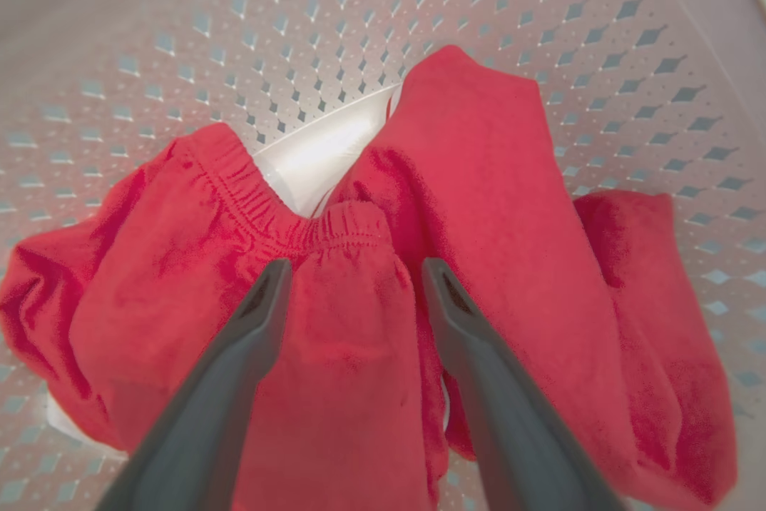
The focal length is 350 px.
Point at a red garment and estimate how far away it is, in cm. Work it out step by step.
Pixel: (456, 169)
Edge pixels: (398, 103), (733, 438)
Apparent size = sqrt((733 - 398)**2 + (438 - 103)**2) = 474 px
Real size ~ 17.5 cm
Distance = focal length * real size / apparent size = 350 * 17.5 / 474 = 12.9 cm
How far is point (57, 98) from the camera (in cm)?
9.7
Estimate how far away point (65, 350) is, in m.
0.13
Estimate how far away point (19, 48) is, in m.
0.08
